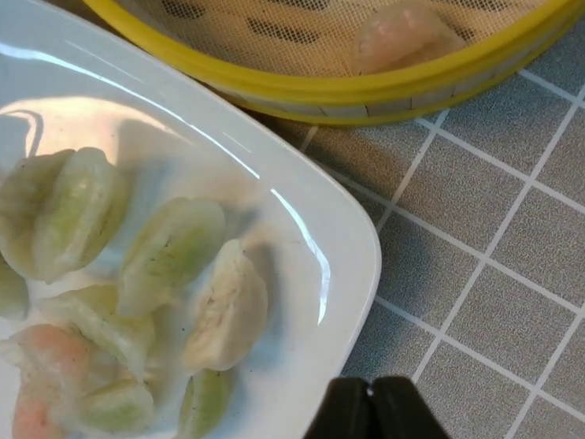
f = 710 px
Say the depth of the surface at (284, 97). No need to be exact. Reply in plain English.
The surface at (284, 97) sits about 265 mm away.
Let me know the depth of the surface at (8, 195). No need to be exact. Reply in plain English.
Somewhere near 323 mm.
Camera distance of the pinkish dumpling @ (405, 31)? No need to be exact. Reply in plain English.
Roughly 287 mm.
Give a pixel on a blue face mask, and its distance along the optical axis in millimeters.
I can't see the blue face mask here.
